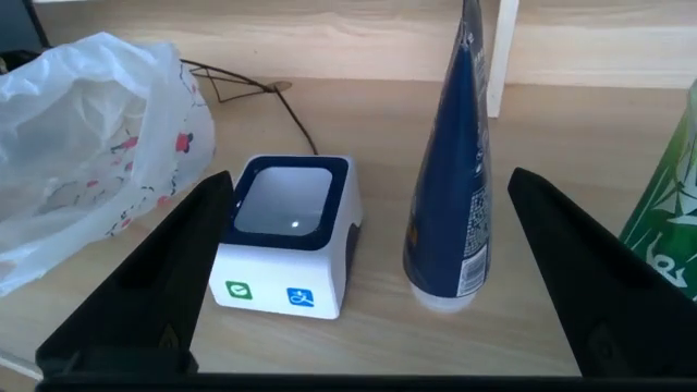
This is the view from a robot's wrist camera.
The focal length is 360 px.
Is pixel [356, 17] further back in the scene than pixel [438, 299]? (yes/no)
yes
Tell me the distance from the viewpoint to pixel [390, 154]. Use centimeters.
about 40.4 cm
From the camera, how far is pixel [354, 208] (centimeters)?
about 28.8 cm
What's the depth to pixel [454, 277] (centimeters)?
about 20.9 cm
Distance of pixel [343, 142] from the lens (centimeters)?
about 43.7 cm
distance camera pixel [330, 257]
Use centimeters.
about 22.6 cm
